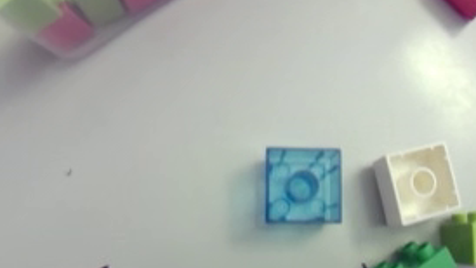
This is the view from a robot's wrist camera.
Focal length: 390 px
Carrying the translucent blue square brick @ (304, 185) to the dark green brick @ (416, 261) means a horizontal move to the right in the frame.
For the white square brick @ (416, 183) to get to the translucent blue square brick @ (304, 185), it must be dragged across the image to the left.
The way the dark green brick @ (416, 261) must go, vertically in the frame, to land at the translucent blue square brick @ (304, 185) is up.
